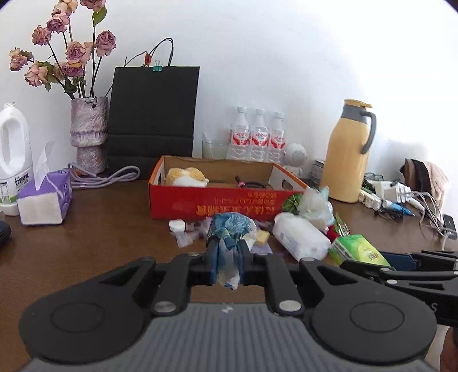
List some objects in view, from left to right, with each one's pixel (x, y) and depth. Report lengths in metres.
1. ceramic flower vase: [88, 129], 0.500 m
2. grey coiled cable: [129, 173], 0.528 m
3. black paper bag: [152, 112], 0.528 m
4. plush toy: [191, 176], 0.492 m
5. red cardboard box: [222, 195], 0.388 m
6. clear water bottle: [239, 148], 0.655 m
7. clear water bottle: [259, 134], 0.650 m
8. clear water bottle: [275, 151], 0.677 m
9. white plastic container: [302, 239], 0.315 m
10. yellow thermos jug: [350, 141], 0.537 m
11. green box: [356, 247], 0.166 m

